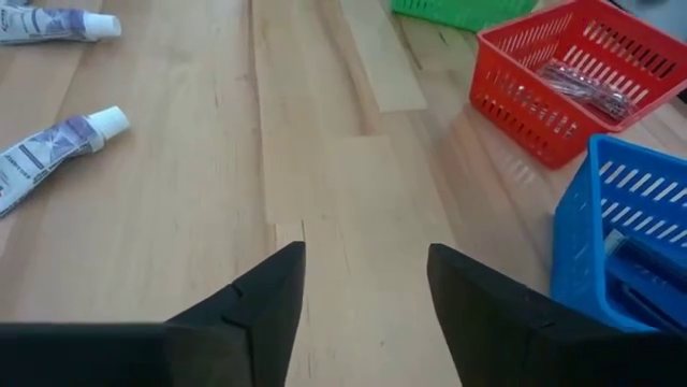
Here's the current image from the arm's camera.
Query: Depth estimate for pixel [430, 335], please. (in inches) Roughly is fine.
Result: Roughly 7 in.
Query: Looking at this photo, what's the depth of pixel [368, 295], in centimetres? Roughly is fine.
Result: Roughly 19 cm.
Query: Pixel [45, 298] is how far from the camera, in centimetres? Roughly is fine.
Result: Roughly 17 cm.
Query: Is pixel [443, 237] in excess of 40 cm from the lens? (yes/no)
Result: No.
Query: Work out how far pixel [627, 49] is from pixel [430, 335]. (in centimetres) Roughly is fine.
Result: Roughly 30 cm.
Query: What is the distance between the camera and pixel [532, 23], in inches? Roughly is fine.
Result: Roughly 11 in.
